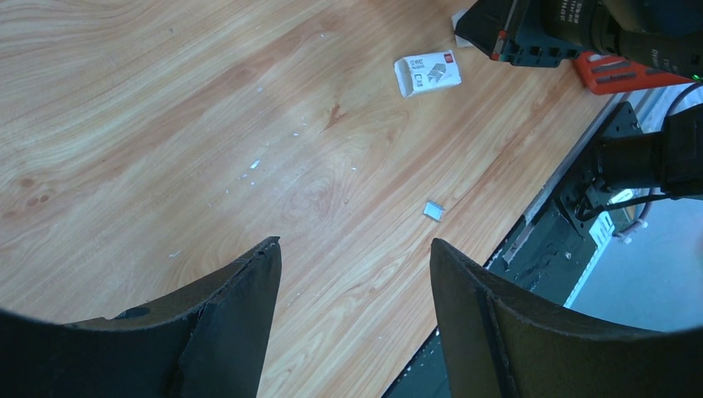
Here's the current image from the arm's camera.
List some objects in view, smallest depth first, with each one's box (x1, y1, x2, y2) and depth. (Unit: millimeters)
- white small box: [395, 51, 462, 98]; 304 mm
- small white square: [424, 201, 444, 222]; 326 mm

